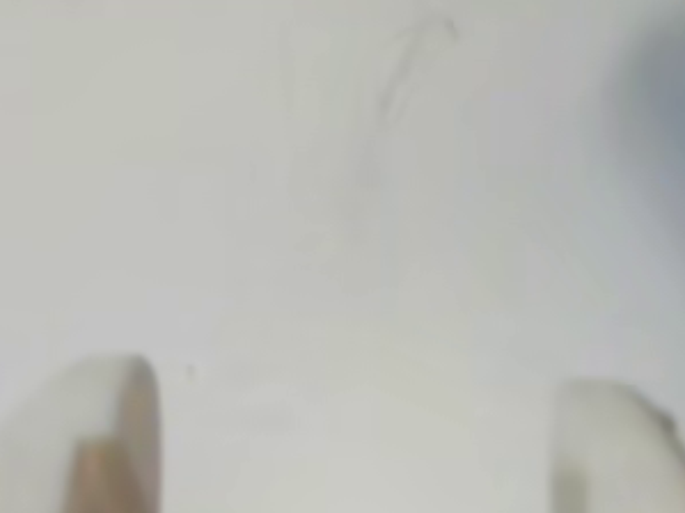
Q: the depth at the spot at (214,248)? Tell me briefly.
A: I'd estimate 10.0 inches.
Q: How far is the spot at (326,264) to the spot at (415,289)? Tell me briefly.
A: The distance is about 1.6 inches.
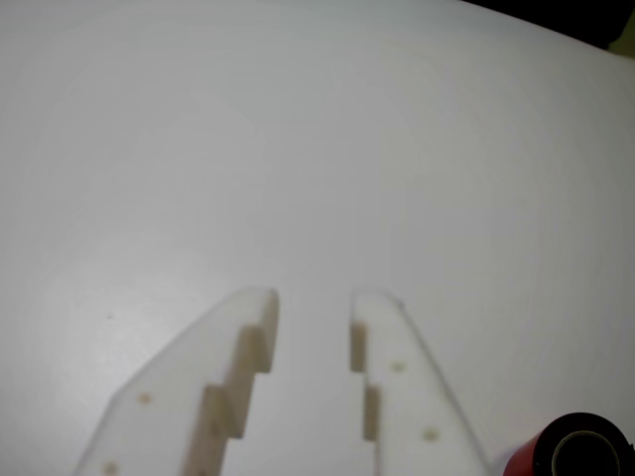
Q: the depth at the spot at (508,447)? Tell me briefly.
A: I'd estimate 9.6 inches.
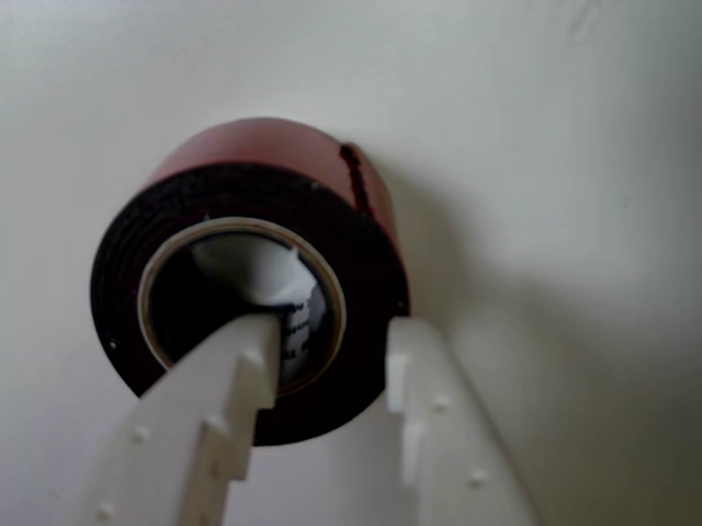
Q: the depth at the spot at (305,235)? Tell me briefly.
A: I'd estimate 3.5 inches.
